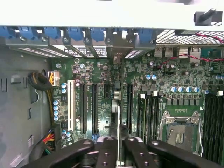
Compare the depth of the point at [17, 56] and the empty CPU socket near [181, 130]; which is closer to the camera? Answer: The point at [17, 56].
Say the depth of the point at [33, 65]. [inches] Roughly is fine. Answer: Approx. 8 in.
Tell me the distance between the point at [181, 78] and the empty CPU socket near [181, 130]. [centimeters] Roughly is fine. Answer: Approx. 10 cm.
